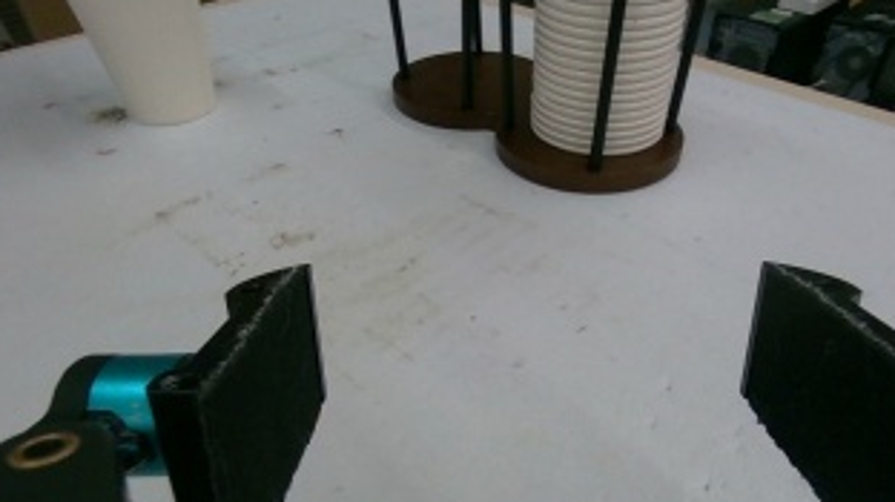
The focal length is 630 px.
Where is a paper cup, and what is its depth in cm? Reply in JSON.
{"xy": [144, 30], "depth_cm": 35.4}
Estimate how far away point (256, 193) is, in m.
0.333
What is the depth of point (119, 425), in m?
0.079
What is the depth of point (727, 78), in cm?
43.9
